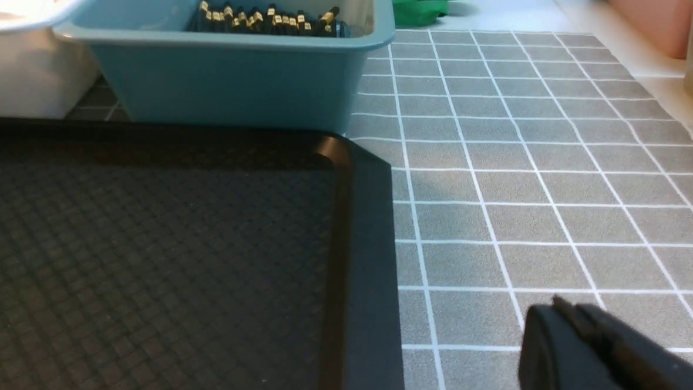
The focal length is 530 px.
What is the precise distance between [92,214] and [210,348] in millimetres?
128

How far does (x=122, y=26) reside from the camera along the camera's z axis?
0.41m

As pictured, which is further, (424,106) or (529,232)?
(424,106)

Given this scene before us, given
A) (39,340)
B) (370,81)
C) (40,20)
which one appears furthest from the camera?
(370,81)

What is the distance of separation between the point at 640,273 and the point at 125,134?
0.35m

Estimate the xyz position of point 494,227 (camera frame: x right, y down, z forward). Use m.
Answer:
(0.094, 0.020, 0.332)

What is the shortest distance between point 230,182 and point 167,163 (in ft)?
0.16

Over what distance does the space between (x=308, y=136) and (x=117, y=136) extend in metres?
0.13

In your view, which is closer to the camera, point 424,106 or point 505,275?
point 505,275

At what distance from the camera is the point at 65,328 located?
266 mm

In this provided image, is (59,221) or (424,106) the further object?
(424,106)

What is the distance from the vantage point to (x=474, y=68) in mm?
494

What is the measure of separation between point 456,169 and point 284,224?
0.435 feet

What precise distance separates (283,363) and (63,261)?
140mm

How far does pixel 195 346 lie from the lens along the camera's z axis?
25.9cm

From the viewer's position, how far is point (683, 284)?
0.30 m

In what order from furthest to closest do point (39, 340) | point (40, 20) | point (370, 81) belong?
1. point (370, 81)
2. point (40, 20)
3. point (39, 340)

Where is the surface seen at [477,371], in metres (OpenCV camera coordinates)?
(0.063, 0.085, 0.254)

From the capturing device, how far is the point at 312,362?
252 millimetres

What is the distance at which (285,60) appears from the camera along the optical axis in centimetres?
34.7

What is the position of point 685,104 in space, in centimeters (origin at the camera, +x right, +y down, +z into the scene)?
(29.1, -7.8, 45.1)

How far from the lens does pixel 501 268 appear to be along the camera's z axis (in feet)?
1.00

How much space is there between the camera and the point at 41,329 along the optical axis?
0.27m
